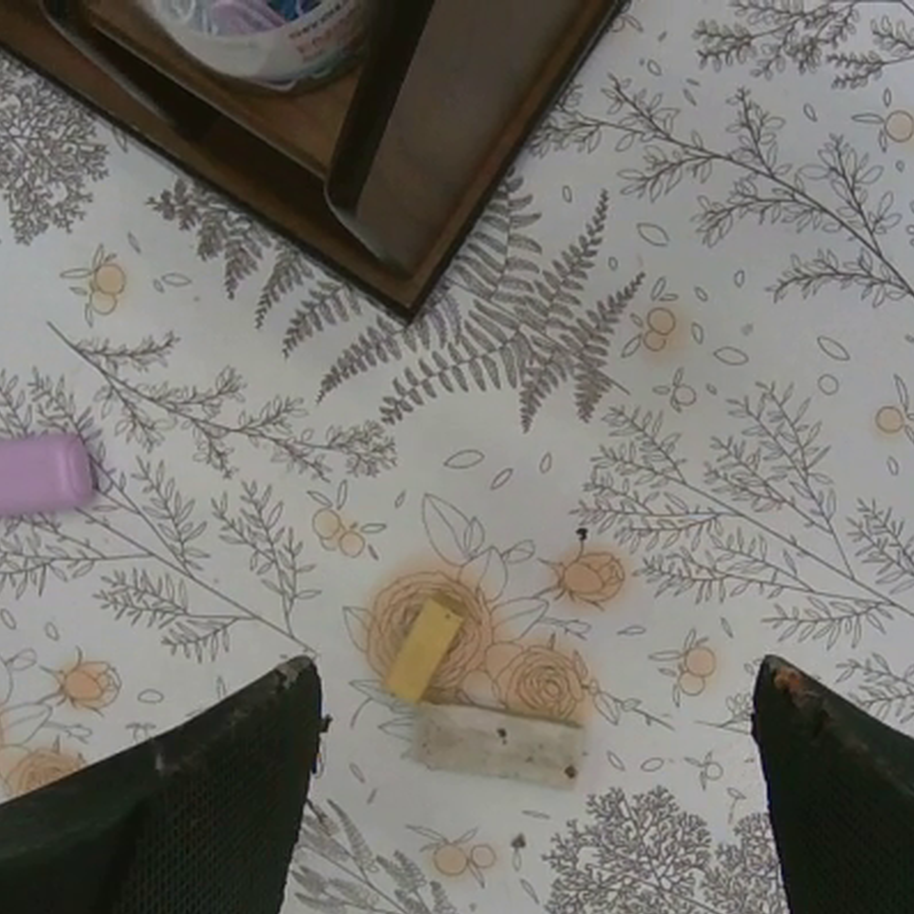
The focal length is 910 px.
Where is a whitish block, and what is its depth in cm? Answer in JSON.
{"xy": [462, 740], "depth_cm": 28.7}
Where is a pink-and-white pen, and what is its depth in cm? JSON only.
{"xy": [28, 476], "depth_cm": 27.8}
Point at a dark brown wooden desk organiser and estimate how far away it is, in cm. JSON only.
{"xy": [375, 166], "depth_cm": 19.4}
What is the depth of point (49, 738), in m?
0.304
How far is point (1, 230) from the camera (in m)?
0.289
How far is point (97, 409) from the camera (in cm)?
29.3
